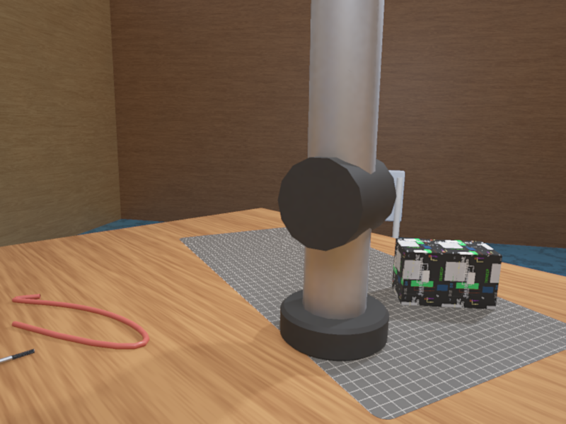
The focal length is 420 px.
- The box at x=446, y=273 closer than 88cm to the lens? Write 1 for yes and 0 for no.
- 1
- how far the bolt at x=16, y=356 from the box at x=446, y=273
- ~49.3cm
- Camera-to-bolt at x=16, y=356 range?
- ~40.7cm
- Taking the point at x=276, y=321 as the reference, how far behind it is the point at x=89, y=242 in depth?
- ~31.8cm
- Is the point at x=501, y=273 located more distant from the camera compared to the point at x=369, y=239? Write 1 for yes and 0 for no.
- 1
